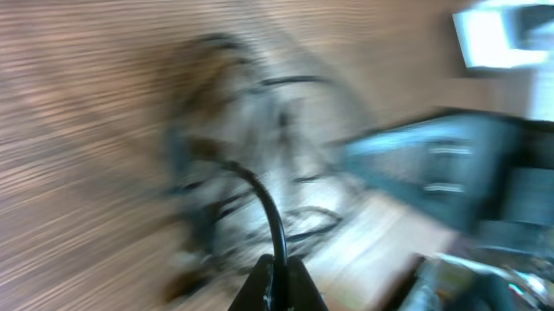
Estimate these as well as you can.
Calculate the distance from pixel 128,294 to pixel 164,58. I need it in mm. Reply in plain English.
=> Close to 147 millimetres.
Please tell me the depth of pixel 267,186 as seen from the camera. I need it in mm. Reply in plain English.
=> Depth: 264 millimetres.
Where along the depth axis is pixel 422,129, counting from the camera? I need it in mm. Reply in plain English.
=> It's roughly 168 millimetres from the lens.
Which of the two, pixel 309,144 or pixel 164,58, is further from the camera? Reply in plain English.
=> My answer is pixel 309,144.
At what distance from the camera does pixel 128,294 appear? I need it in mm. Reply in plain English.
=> I'd say 193 millimetres.
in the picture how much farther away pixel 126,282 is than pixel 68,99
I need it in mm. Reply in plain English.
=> Just about 27 millimetres.
